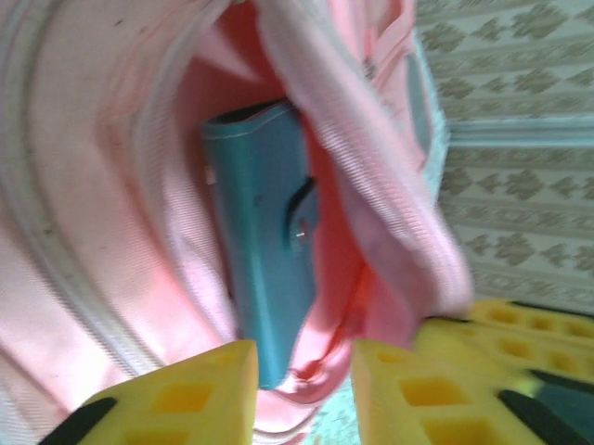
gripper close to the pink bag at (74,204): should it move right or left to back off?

right

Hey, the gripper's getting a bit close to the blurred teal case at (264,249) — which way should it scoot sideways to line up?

left

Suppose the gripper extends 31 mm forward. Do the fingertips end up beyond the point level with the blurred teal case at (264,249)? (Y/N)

N.

